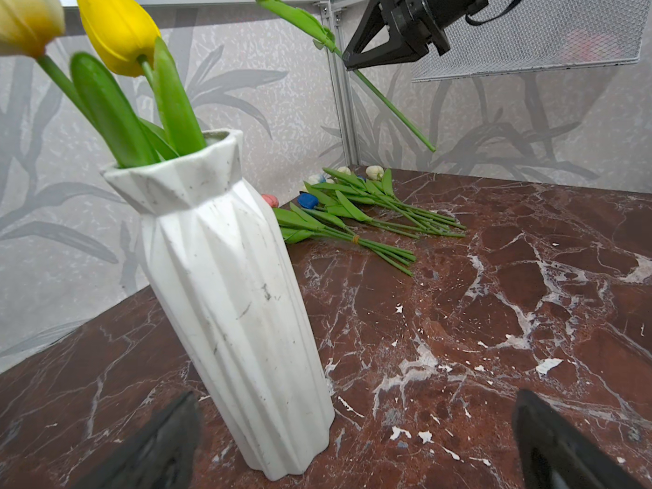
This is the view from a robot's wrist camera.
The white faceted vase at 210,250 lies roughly 0.11 m from the fingertips.
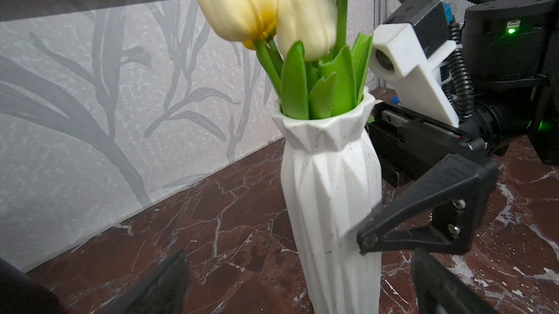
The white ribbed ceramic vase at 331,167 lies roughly 0.07 m from the fingertips.
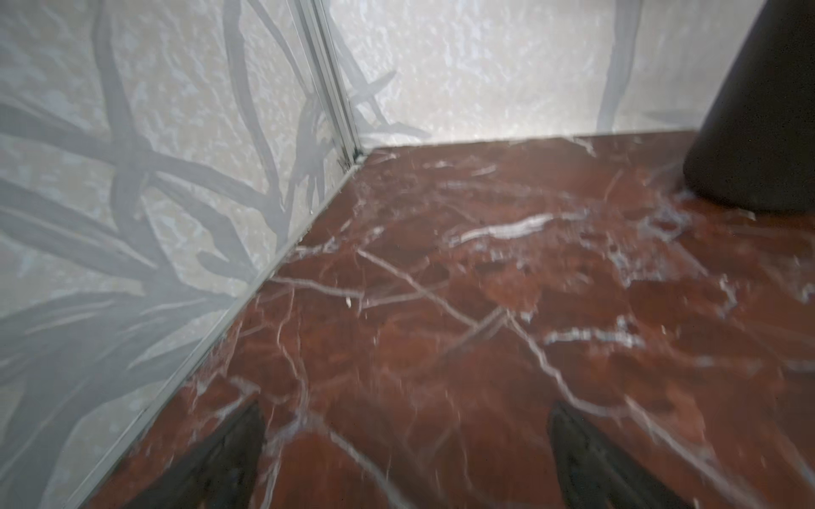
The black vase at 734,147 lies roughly 0.31 m from the fingertips.
